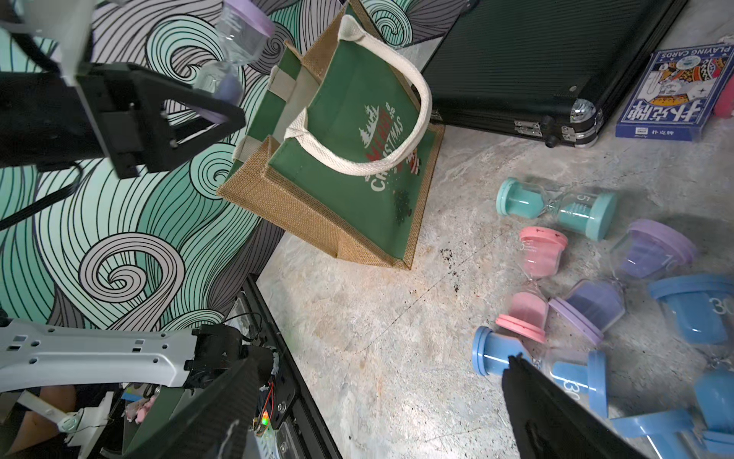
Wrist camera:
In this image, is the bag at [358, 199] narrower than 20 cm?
no
